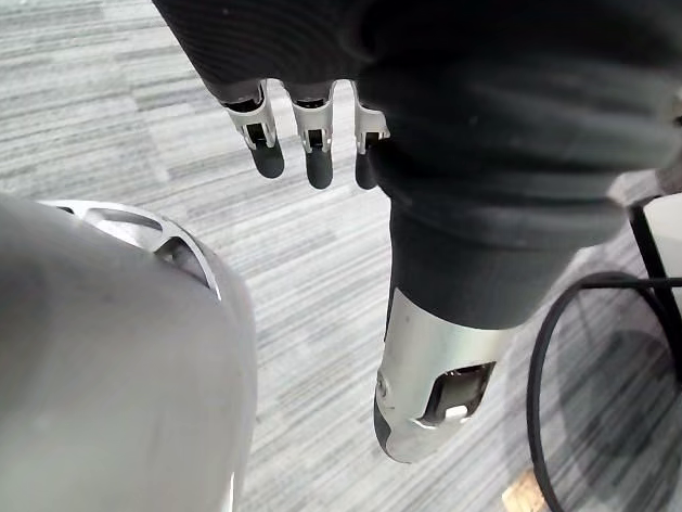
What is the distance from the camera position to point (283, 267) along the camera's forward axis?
1.865 ft

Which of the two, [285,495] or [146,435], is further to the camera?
[285,495]

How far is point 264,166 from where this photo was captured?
0.18m

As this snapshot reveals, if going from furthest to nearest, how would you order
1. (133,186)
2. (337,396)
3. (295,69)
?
(337,396), (133,186), (295,69)

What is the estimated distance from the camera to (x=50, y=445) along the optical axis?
4.56 inches

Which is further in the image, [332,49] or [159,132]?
[159,132]

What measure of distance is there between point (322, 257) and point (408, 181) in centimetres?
54.1

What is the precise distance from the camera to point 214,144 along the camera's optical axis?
550mm

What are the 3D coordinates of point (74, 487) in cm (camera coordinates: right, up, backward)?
(-9.3, -8.1, -11.5)

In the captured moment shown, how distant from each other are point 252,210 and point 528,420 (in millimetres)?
764

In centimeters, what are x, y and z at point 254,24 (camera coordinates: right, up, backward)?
(-1.7, 4.6, -6.8)

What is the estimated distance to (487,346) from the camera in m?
0.07

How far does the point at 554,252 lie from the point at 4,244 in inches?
7.88

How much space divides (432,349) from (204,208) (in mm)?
522

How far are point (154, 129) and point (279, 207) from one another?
21.7 cm

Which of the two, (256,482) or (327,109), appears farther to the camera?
(256,482)

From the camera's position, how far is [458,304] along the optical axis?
2.67 inches

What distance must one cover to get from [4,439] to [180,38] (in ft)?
0.44

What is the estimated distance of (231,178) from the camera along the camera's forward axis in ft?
1.82

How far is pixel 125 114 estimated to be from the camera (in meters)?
0.51

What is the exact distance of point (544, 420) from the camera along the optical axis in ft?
2.49

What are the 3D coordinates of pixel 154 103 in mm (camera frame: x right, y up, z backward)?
(-287, 235, -525)

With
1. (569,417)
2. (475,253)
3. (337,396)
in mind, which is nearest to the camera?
(475,253)
